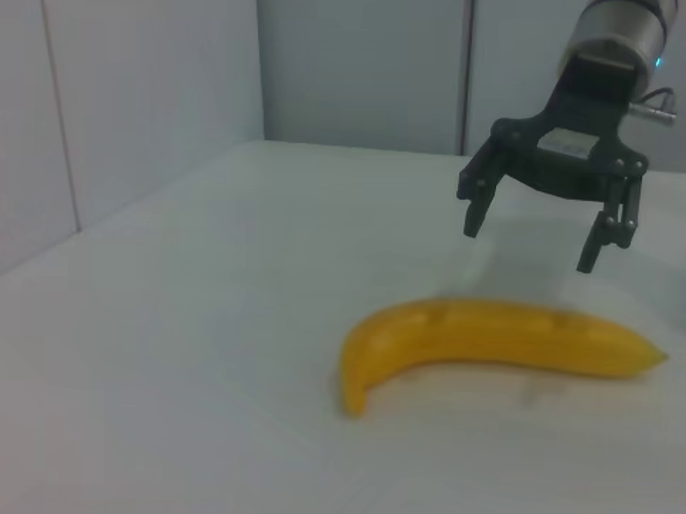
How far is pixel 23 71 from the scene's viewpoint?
25.96 inches

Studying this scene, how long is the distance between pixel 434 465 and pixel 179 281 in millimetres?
290

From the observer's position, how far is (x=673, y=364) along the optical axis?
54.0 centimetres

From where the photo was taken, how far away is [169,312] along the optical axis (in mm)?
609

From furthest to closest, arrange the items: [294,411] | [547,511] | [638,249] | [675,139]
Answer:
1. [675,139]
2. [638,249]
3. [294,411]
4. [547,511]

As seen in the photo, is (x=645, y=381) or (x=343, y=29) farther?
(x=343, y=29)

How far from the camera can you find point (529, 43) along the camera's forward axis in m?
0.94

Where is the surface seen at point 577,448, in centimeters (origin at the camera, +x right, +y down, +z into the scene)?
(12.2, 10.0, 45.8)

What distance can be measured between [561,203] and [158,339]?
16.68 inches

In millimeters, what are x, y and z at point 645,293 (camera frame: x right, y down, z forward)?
(217, 27, 635)

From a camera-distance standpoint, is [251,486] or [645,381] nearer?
[251,486]

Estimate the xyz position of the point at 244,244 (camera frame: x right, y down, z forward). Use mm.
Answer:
(-83, -11, 727)

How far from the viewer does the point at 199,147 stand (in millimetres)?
923

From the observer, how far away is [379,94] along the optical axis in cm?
101.8

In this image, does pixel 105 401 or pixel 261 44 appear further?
pixel 261 44

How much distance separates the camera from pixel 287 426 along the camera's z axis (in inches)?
18.68

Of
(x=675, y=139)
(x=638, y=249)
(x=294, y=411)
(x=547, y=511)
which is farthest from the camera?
(x=675, y=139)

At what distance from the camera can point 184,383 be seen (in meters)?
0.52

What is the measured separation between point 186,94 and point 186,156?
6.4 centimetres

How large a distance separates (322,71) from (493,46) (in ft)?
0.67

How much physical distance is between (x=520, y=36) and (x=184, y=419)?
62.8 centimetres

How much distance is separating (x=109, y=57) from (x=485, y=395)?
46.1cm

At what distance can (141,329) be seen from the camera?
22.97 inches
